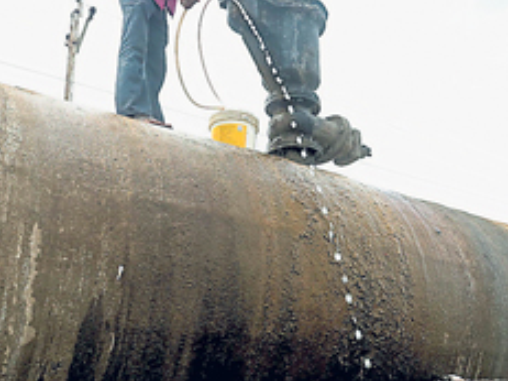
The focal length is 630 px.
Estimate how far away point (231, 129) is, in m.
2.564
